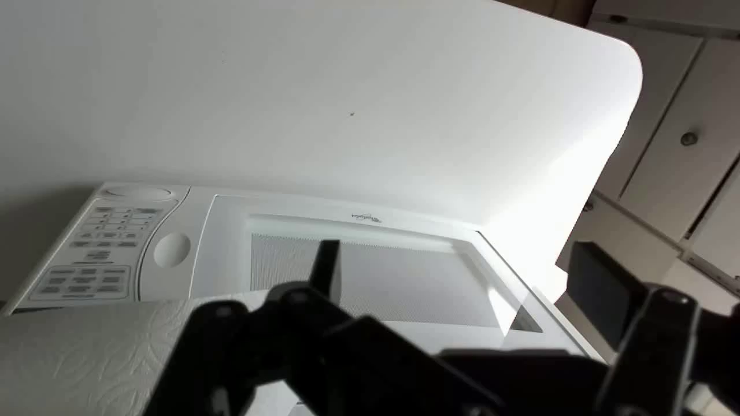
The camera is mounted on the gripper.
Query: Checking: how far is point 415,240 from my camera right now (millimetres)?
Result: About 578 mm
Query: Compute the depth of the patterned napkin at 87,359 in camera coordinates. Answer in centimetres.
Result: About 24.5 cm
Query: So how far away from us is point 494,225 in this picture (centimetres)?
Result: About 67.5 cm
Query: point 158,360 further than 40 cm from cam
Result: No
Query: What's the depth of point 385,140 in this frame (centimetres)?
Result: About 55.7 cm
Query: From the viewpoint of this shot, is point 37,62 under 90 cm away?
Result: Yes
